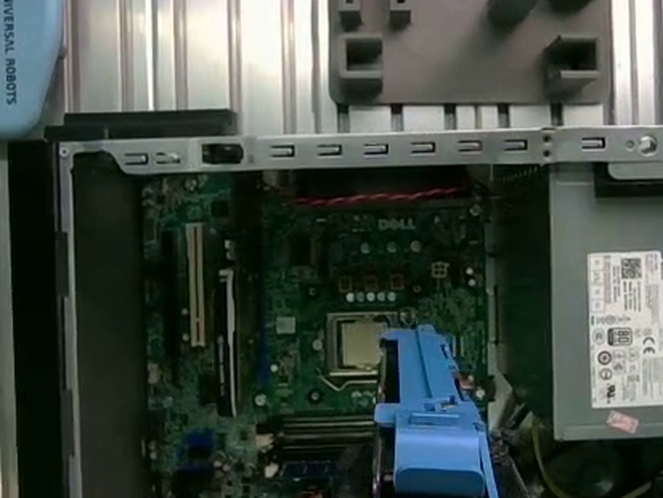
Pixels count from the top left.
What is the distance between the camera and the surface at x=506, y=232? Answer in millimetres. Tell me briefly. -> Relative to the camera, the surface at x=506, y=232 sits at a depth of 419 mm.
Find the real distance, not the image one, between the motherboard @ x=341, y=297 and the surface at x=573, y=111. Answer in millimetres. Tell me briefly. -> The 3D distance between the motherboard @ x=341, y=297 and the surface at x=573, y=111 comes to 219 mm.
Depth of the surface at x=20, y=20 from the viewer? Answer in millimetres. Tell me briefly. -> In this image, the depth of the surface at x=20, y=20 is roughly 434 mm.
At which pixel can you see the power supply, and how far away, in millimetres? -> x=630, y=310, 307 mm
